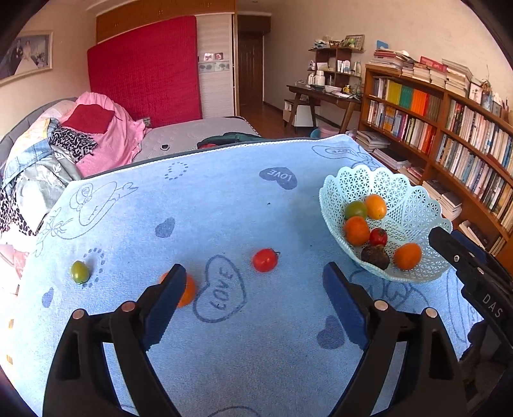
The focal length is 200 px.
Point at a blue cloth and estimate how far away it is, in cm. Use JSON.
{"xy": [259, 344], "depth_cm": 15.8}
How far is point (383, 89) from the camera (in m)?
1.18
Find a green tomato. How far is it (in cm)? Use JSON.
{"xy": [357, 207], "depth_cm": 25.0}
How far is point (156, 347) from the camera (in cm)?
14.4
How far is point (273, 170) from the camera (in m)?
0.38
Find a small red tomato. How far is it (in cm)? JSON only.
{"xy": [264, 261], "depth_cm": 20.7}
